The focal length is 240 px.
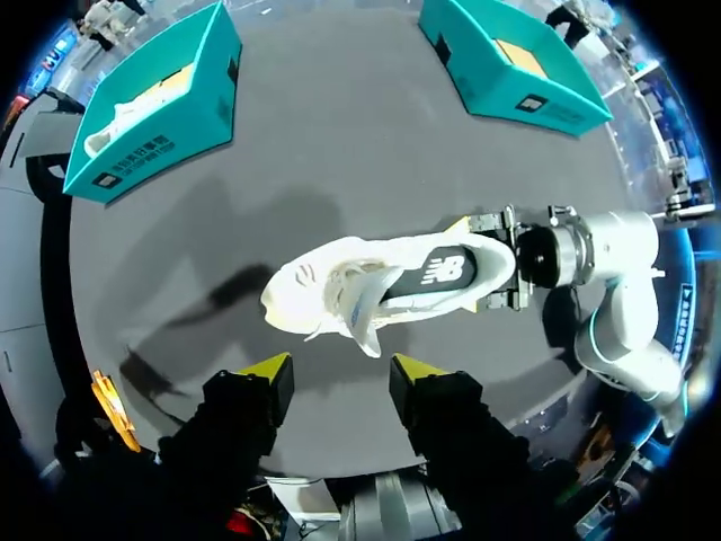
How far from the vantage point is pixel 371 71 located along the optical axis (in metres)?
0.309

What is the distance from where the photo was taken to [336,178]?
12.34 inches

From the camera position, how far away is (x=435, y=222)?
0.316 metres

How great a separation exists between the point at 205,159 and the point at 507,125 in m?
0.536

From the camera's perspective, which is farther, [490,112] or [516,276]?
[490,112]

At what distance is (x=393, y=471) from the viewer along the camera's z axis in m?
0.341

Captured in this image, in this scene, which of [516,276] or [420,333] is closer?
[516,276]

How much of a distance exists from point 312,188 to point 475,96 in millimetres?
307

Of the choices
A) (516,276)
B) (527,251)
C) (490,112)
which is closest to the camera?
(527,251)

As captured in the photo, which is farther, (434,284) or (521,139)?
(521,139)

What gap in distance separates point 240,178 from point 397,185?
0.230 metres

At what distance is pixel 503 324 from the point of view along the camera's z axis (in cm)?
32.1

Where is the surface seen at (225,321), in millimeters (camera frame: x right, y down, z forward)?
(-186, 80, 315)

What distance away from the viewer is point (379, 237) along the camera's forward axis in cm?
31.5

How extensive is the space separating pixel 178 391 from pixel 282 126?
499 millimetres

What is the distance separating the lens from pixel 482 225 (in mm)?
257

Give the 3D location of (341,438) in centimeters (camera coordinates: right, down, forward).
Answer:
(-1.5, 28.2, 32.1)

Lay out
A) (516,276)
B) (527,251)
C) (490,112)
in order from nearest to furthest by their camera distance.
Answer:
(527,251), (516,276), (490,112)

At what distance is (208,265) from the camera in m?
0.314

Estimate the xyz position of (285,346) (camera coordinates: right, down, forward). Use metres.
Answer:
(-0.093, 0.111, 0.317)

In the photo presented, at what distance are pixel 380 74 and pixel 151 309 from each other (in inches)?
22.70

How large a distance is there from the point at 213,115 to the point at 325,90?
0.181m

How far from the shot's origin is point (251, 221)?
1.028 feet
